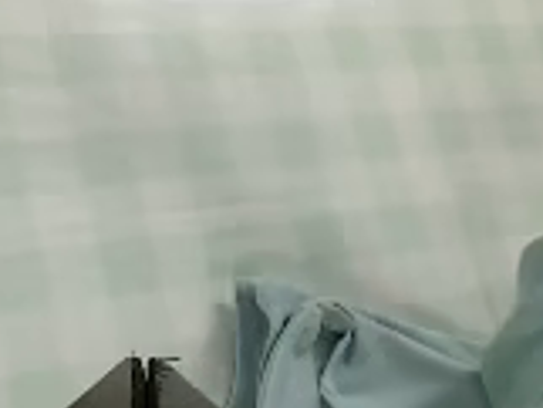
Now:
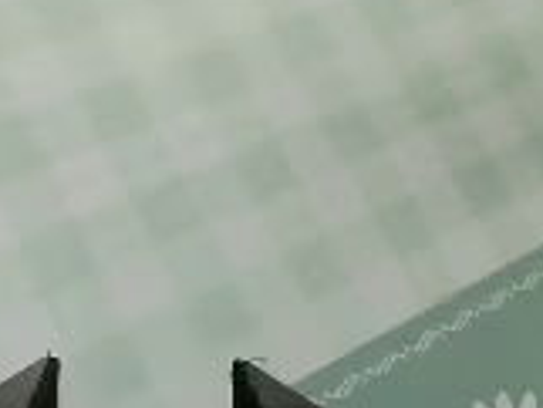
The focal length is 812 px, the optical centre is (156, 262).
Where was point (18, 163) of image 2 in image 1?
[115, 171]
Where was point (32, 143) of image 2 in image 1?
[131, 157]
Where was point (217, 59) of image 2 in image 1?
[305, 130]
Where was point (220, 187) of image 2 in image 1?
[282, 241]
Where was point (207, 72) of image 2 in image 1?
[293, 139]
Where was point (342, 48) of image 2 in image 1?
[412, 152]
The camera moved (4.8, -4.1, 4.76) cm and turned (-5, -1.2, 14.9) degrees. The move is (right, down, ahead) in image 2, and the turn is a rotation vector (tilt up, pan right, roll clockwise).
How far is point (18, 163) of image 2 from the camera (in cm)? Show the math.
In image 1: (115, 171)
Lens distortion: small
Corrected for the turn = (115, 171) rotated by (5, 1.2, -14.9) degrees = (100, 111)
Parallax in x = 100 - 18 = 82 px
Pixels from centre = 100 - 156 = -56 px
Depth = (focal length * move right - pixels from centre * move ahead) / parallax = (812 * 4.8 - (-56) * 4.76) / 82 = (3897.6 - (-266.56)) / 82 = 4164.16 / 82 = 50.8 cm
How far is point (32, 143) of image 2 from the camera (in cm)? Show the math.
In image 1: (131, 157)
Lens distortion: small
Corrected for the turn = (131, 157) rotated by (5, 1.2, -14.9) degrees = (112, 93)
Parallax in x = 112 - 32 = 80 px
Pixels from centre = 112 - 156 = -44 px
Depth = (focal length * move right - pixels from centre * move ahead) / parallax = (812 * 4.8 - (-44) * 4.76) / 80 = (3897.6 - (-209.44)) / 80 = 4107.04 / 80 = 51.3 cm
